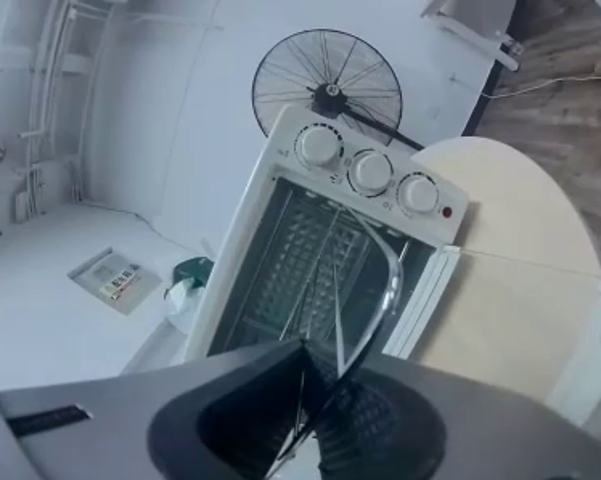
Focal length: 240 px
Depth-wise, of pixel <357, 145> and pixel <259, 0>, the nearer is pixel <357, 145>.
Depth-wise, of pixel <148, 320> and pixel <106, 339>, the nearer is pixel <106, 339>.
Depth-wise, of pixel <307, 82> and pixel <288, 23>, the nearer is pixel <307, 82>.
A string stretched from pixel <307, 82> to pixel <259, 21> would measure 0.81 meters.
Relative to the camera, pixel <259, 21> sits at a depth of 1.32 meters.
